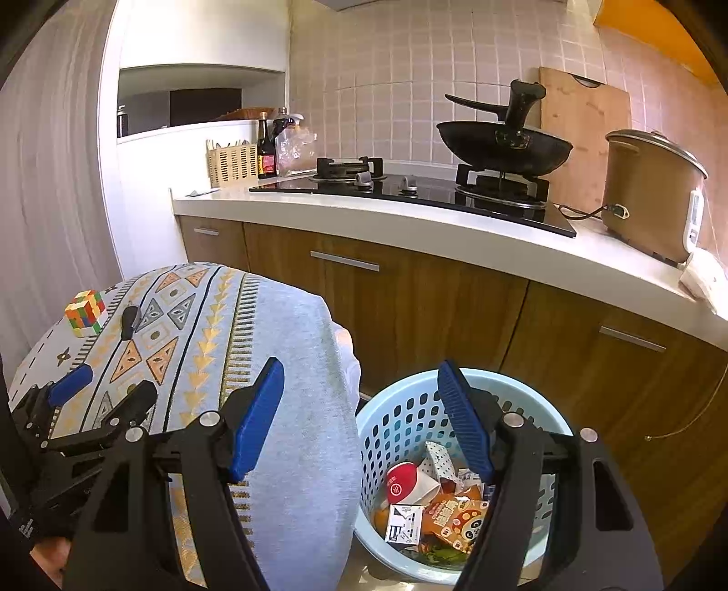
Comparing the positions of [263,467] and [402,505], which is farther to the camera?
[402,505]

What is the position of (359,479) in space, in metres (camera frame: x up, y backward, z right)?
(-0.154, -0.198, -0.003)

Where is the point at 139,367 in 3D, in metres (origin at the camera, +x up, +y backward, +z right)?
(-0.089, -0.254, -0.277)

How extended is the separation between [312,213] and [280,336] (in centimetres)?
23.5

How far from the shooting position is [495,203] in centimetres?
47.4

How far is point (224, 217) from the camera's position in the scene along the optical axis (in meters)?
0.603

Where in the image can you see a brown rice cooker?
(650, 191)

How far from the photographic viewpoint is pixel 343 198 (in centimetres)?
48.5

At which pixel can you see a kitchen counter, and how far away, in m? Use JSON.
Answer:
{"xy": [409, 227], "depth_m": 0.382}

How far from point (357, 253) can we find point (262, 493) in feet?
1.239

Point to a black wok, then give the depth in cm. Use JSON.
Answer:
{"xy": [505, 147], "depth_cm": 39.9}

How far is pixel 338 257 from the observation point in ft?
1.578

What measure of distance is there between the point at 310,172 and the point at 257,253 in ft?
1.572

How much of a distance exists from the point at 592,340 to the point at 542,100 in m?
0.702

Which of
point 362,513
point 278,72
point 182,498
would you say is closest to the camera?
point 182,498

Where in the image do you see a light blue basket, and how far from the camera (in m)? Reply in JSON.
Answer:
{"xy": [400, 423], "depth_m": 0.348}

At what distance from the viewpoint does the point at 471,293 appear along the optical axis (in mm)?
389

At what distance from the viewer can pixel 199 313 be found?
0.349 meters

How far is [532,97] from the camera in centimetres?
20.8

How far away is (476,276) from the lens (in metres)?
0.373

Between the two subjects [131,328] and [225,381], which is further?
[131,328]
